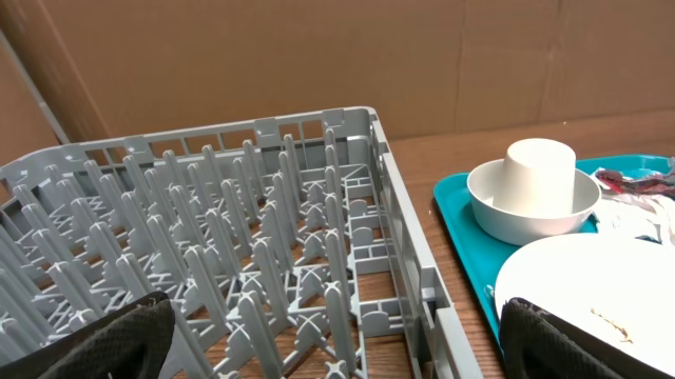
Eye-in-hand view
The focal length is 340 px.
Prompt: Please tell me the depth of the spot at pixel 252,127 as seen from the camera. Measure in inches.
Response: 18.7

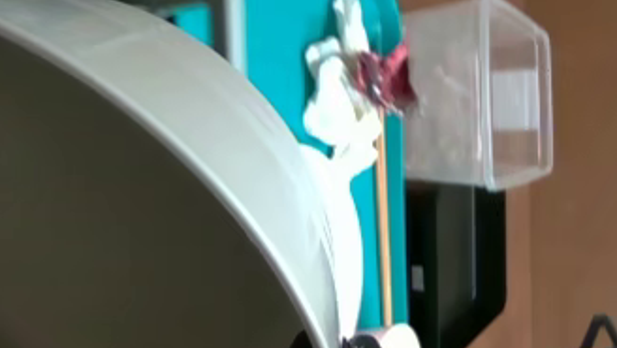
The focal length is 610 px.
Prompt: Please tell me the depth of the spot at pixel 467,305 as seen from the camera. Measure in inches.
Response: 31.1

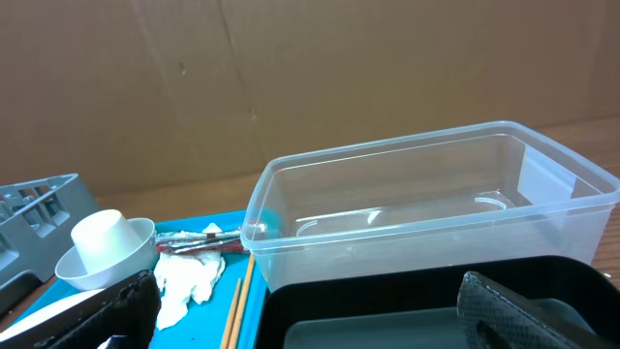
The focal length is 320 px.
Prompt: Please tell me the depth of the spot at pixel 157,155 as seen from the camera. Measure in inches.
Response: 25.8

